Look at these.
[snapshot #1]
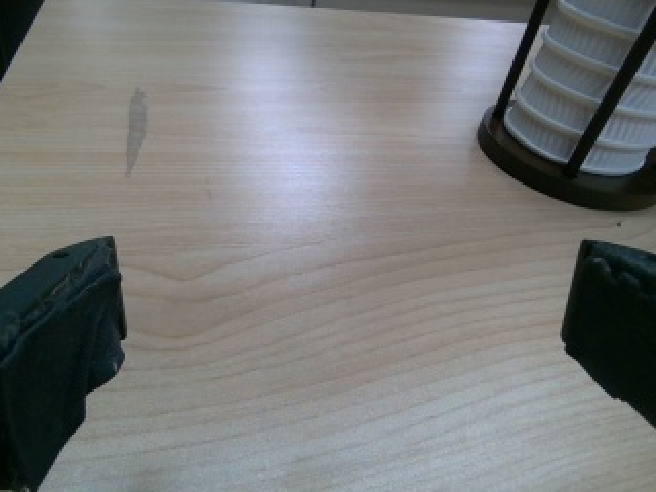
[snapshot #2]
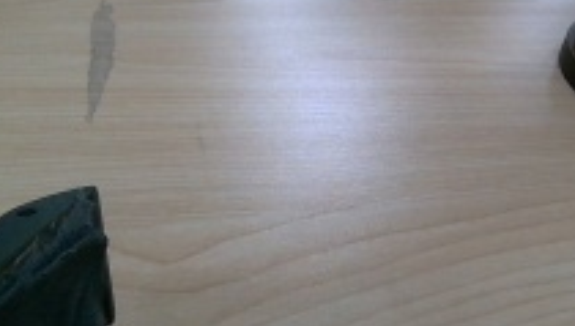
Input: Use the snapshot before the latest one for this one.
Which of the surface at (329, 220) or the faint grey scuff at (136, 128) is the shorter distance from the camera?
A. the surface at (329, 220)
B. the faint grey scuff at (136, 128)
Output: A. the surface at (329, 220)
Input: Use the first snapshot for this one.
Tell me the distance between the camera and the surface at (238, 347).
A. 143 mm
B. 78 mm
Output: A. 143 mm
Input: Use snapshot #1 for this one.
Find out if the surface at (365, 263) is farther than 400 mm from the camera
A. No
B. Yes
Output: A. No
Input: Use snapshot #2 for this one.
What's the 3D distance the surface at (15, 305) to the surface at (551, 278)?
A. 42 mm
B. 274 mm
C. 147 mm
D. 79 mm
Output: C. 147 mm
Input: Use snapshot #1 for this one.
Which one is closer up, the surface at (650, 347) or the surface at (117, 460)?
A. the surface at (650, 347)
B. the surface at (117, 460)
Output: A. the surface at (650, 347)
